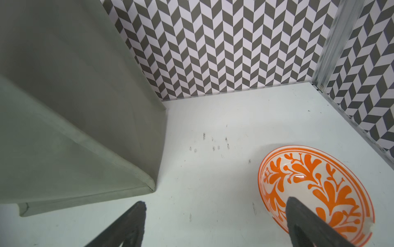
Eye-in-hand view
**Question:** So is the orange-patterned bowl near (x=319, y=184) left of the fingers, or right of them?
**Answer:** right

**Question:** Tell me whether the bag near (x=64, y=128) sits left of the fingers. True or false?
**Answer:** True

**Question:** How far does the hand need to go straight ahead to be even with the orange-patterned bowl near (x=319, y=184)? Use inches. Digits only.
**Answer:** 3.4

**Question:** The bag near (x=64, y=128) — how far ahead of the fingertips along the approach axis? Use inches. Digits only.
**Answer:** 2.3

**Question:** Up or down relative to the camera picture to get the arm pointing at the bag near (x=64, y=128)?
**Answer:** up

